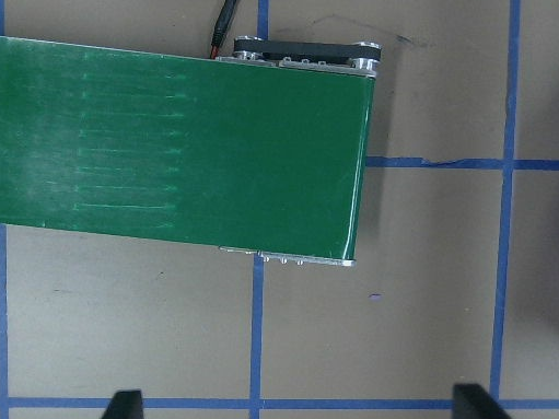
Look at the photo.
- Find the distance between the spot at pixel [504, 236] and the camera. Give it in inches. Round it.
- 20 in.
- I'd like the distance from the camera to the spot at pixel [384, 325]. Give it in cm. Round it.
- 50 cm.
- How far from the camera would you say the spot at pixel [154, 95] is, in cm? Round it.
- 40 cm.
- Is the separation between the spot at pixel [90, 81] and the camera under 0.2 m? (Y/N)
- N.
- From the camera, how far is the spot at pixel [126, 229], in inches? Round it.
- 16 in.
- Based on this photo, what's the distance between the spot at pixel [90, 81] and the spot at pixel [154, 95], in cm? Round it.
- 5 cm.
